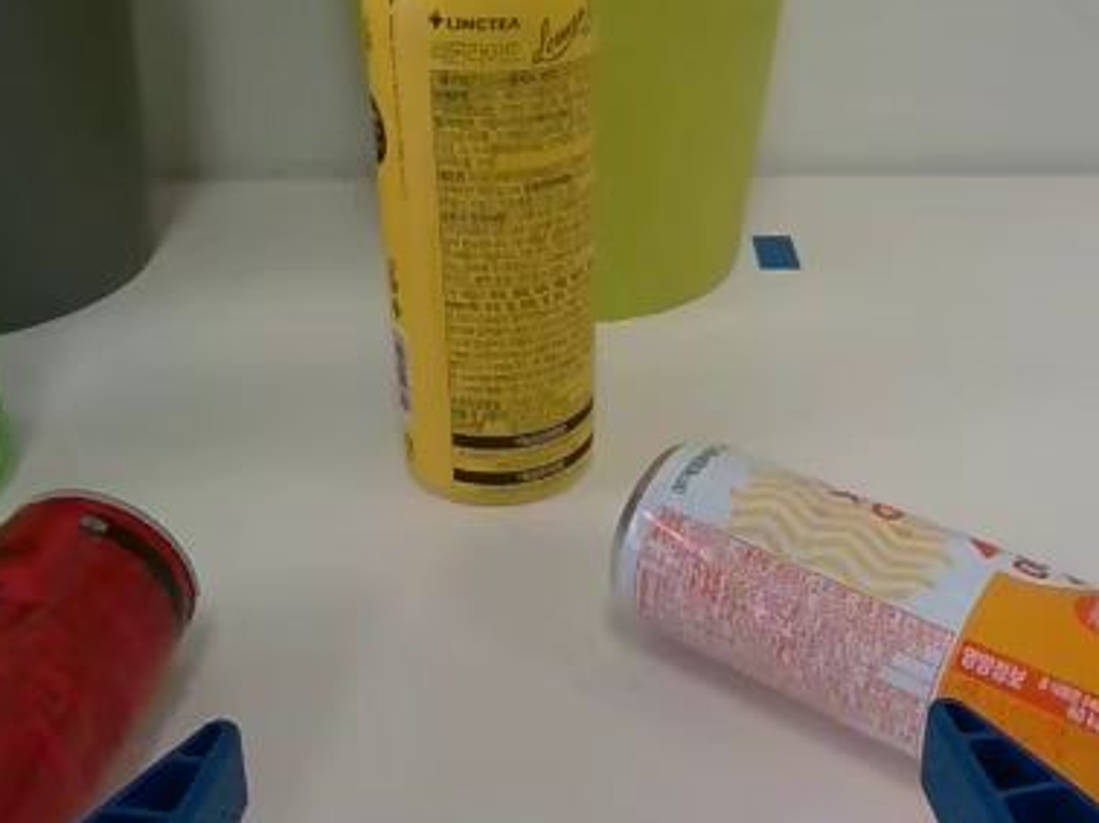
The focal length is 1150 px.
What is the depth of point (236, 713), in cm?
28.9
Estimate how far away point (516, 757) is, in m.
0.277
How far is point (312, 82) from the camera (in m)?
0.587
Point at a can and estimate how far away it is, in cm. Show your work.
Position in the image: (844, 606)
Edge pixels: (867, 730), (944, 526)
Apparent span = sqrt((944 - 867)^2 + (730 - 526)^2) = 218 px
True span ≈ 5.1 cm
Depth = focal length * true span / apparent span = 1150 * 5.1 / 218 = 26.9 cm
